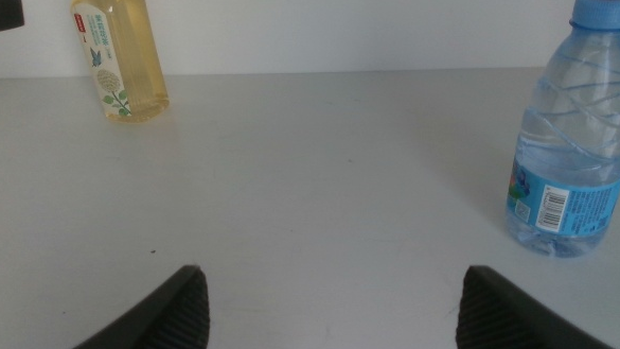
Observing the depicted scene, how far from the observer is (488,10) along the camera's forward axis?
55.7cm

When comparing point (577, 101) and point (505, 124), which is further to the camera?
point (505, 124)

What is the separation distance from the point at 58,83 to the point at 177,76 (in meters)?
0.158

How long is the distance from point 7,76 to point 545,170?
69.9cm

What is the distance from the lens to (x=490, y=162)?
429 mm

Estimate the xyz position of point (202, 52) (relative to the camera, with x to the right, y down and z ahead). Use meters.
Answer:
(-0.140, -0.159, 0.625)

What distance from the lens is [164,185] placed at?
428mm

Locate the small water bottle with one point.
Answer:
(564, 128)

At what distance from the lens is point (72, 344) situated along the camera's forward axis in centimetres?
29.3

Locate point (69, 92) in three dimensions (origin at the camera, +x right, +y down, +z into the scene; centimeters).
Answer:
(-30.5, -10.3, 60.9)

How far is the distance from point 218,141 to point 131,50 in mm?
131

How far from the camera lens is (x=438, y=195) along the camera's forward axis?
0.394 metres

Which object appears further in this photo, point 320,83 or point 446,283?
point 320,83

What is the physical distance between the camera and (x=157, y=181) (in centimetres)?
43.3

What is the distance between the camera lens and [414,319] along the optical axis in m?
0.294

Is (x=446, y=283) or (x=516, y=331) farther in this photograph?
(x=446, y=283)

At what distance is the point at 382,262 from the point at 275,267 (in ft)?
0.245

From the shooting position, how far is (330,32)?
59.1cm
